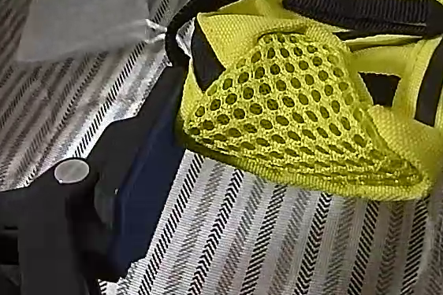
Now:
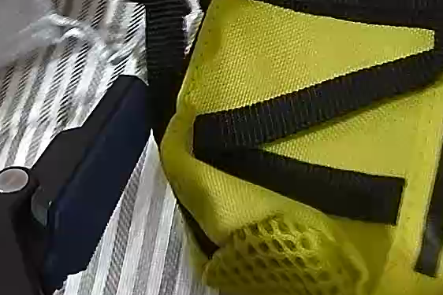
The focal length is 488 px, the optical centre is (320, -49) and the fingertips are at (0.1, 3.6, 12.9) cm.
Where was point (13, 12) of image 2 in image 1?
[111, 12]
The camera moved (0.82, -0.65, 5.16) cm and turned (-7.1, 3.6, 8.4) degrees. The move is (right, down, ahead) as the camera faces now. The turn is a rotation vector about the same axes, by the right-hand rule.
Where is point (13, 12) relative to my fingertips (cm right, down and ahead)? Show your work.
In image 1: (111, 12)
Lens distortion: too large to triangulate
Depth by eye ~ 16.2 cm
Right of the camera ~ -12.0 cm
Down from the camera ~ 2.4 cm
From the fingertips = (right, down, depth) - fingertips = (-12.0, 2.4, 16.2) - (0.1, 3.6, 12.9) = (-12.1, -1.2, 3.3) cm
Between the fingers? no
